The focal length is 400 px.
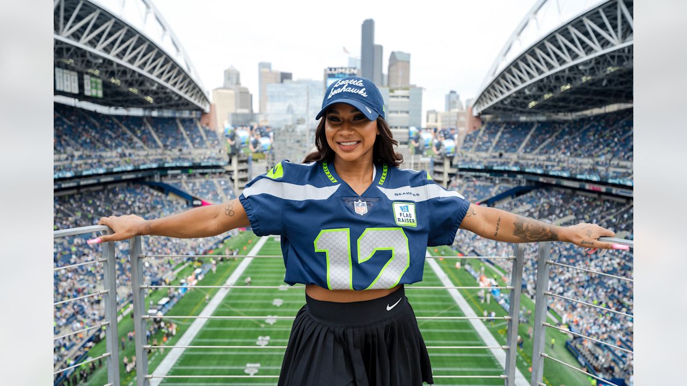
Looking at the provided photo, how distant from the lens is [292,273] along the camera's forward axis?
1.58 metres

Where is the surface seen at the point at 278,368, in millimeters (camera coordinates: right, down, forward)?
(-1655, 4499, 10156)

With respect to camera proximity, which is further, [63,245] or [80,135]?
[80,135]

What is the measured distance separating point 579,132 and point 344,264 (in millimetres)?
30383

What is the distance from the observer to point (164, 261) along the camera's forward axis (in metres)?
17.6

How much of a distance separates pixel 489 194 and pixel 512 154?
157 inches

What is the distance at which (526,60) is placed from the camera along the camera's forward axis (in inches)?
874

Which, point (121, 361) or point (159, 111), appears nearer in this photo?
point (121, 361)

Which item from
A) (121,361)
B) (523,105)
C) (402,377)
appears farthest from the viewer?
(523,105)

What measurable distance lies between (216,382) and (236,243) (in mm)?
13370

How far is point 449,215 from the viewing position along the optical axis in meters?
1.70

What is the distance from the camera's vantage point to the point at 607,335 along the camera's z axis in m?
10.7

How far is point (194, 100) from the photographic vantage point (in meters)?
30.3

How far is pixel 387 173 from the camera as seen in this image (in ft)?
5.77

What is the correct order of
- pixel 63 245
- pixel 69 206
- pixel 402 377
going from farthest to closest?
pixel 69 206, pixel 63 245, pixel 402 377

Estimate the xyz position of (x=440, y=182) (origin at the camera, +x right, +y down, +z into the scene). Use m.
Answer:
(10.05, -1.08, 40.94)

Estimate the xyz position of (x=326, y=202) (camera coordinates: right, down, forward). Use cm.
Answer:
(-7, 4, 158)

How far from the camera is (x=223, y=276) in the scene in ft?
54.3

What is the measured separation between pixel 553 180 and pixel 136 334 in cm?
2691

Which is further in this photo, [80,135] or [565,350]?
[80,135]

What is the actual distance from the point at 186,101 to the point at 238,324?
2209 centimetres

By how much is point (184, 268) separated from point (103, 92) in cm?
1380

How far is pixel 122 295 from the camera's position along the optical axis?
43.2ft
